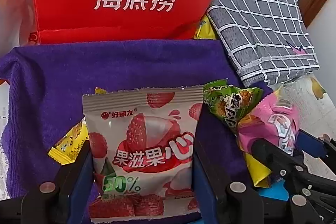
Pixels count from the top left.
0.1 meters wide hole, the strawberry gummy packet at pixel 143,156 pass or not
yes
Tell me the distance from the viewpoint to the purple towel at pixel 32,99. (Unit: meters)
Roughly 0.214 meters.
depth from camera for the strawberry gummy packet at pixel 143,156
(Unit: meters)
About 0.097 meters from the camera.
